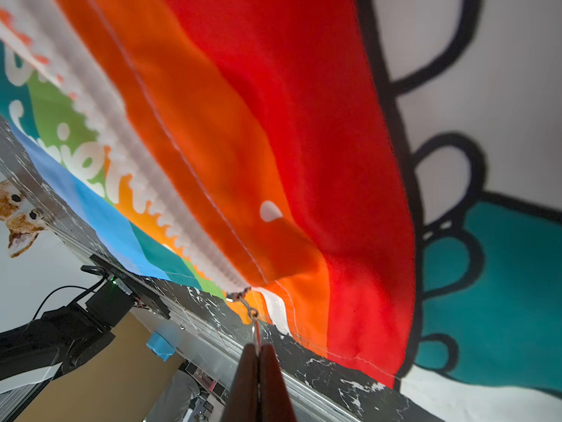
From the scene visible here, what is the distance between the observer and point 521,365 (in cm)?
8.3

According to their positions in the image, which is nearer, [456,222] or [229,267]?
[456,222]

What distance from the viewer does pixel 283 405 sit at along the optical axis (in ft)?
0.21

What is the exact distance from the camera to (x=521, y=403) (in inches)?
3.74

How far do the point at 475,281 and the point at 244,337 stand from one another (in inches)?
9.37

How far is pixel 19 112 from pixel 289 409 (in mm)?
154

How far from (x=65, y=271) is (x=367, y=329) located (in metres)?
0.80

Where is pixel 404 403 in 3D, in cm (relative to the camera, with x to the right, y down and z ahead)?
(7.7, 11.3, 16.5)

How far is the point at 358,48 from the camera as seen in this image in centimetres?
5.2

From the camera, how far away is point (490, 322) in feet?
0.26

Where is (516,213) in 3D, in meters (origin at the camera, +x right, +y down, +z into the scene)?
(0.051, 0.000, 0.060)

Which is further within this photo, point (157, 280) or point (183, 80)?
point (157, 280)

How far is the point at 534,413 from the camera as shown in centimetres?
9.5

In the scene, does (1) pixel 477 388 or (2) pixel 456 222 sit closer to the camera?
(2) pixel 456 222

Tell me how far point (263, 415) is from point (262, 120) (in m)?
0.07

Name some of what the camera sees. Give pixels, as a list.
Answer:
- slider (238,296)

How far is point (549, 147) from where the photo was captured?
0.168 ft

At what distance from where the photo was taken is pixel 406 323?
9.8cm
